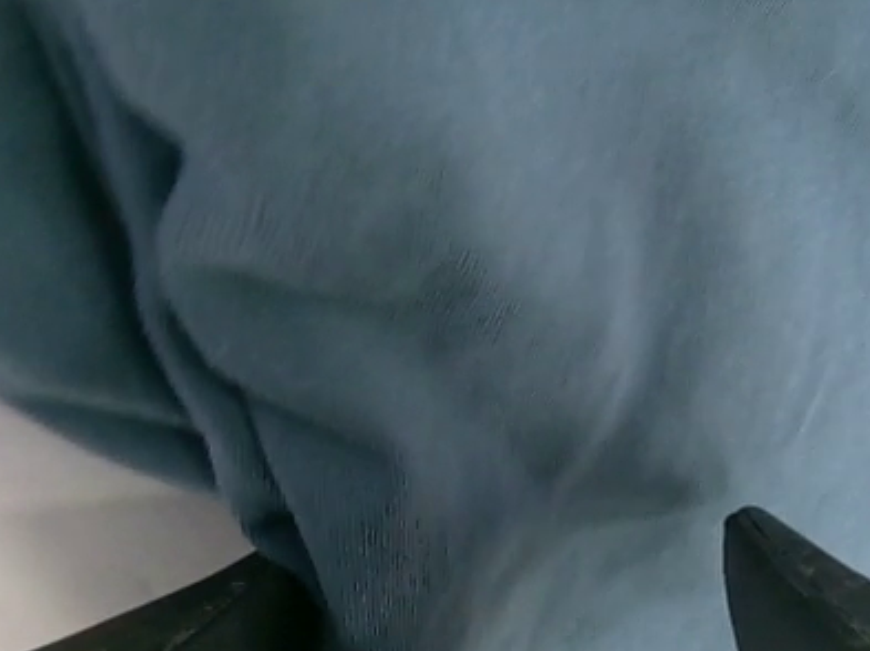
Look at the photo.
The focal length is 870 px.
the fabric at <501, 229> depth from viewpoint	3.7 inches.
